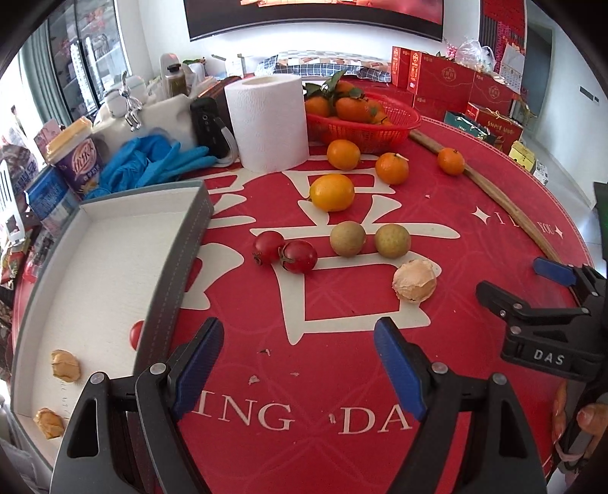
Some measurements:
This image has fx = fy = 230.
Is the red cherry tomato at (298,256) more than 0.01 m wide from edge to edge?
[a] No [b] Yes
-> b
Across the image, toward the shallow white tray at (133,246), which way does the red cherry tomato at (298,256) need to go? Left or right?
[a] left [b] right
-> a
